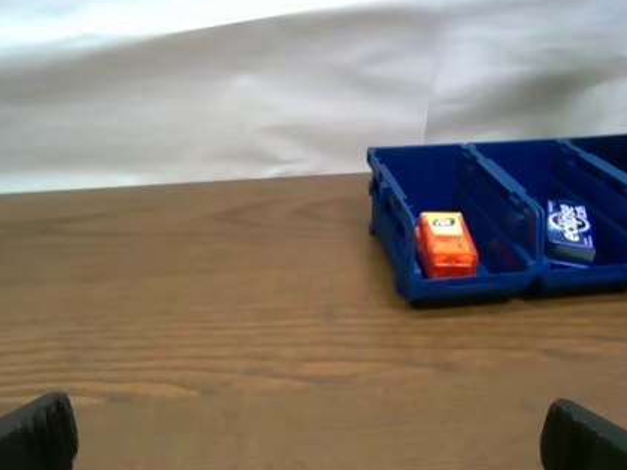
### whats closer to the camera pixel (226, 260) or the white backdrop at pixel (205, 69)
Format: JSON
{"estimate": "pixel (226, 260)"}

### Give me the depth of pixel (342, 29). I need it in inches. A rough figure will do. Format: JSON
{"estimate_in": 21}

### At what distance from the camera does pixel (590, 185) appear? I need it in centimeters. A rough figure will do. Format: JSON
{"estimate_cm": 44}

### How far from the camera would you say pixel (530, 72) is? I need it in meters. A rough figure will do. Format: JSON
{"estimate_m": 0.58}

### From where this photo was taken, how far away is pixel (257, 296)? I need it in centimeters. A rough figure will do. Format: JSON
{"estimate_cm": 41}

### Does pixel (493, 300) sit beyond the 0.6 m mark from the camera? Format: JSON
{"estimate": false}

